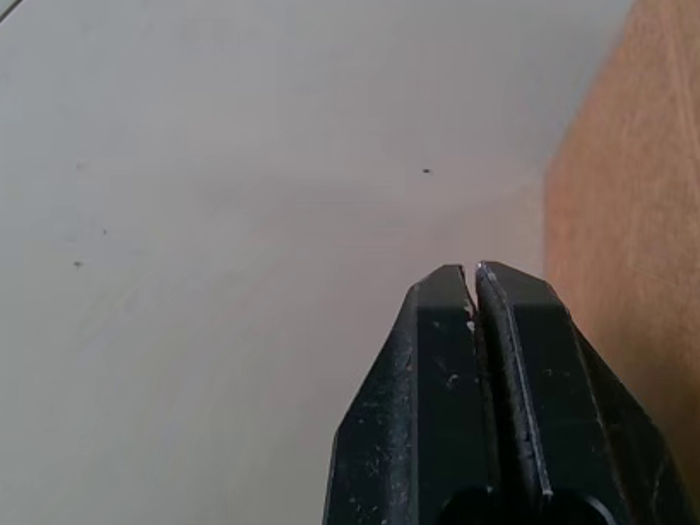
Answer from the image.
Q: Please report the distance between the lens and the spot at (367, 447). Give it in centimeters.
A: The depth is 6.3 cm.
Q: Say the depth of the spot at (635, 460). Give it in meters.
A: The spot at (635, 460) sits about 0.062 m away.
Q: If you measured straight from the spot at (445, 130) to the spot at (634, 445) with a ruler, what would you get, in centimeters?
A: About 9.5 cm, straight-line.
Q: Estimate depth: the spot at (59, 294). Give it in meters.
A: It's about 0.122 m away.
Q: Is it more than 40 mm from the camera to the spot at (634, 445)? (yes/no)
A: yes
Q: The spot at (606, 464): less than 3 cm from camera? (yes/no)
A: no
